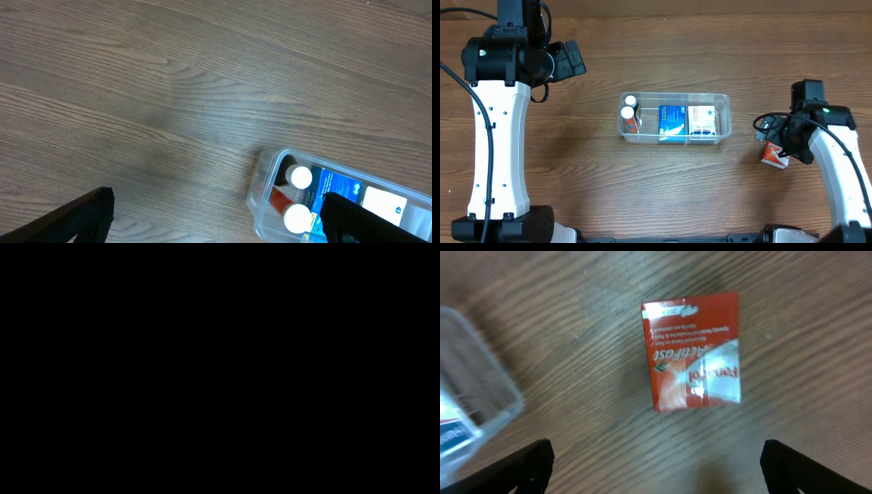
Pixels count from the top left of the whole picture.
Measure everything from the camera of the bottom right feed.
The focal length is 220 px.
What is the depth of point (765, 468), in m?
0.092
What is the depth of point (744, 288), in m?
0.181
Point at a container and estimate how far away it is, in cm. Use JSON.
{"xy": [480, 397], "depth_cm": 17.2}
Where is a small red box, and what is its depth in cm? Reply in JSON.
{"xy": [693, 352], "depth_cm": 16.3}
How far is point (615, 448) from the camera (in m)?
0.229
